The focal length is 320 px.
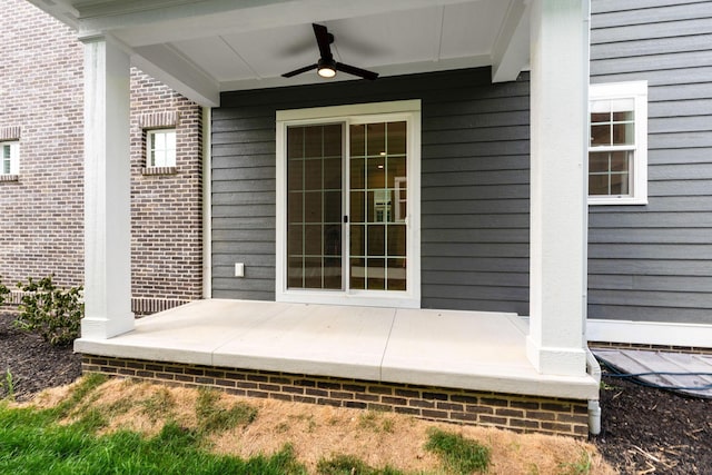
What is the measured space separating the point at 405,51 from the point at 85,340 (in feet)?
12.6

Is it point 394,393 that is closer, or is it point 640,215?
point 394,393

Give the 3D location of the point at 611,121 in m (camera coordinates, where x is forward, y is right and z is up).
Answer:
(3.30, 2.60, 1.18)

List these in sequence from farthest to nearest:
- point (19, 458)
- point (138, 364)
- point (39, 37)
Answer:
1. point (39, 37)
2. point (138, 364)
3. point (19, 458)

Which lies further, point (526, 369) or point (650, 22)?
point (650, 22)

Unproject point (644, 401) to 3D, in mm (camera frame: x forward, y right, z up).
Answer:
(2318, 2069, -1172)

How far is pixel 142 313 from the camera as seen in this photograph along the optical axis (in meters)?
4.15

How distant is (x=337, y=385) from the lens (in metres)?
2.21

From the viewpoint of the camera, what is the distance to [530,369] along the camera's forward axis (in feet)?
6.59

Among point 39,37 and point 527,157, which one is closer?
point 527,157

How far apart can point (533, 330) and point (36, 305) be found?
5017 millimetres

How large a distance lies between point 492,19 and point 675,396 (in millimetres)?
3279

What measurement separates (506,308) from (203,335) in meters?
2.94

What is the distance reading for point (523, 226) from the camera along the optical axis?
3.39 metres

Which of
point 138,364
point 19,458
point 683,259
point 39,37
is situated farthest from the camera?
point 39,37

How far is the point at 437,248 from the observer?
3.54 metres

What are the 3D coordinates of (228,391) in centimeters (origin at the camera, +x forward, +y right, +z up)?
(238, -94, -113)

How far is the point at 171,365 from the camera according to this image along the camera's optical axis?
2.46m

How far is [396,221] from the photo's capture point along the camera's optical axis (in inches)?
146

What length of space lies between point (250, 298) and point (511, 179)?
326 cm

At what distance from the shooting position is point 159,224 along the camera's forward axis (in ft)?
13.4

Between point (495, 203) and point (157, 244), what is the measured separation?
4078 millimetres

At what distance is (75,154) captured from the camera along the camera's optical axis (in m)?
4.46
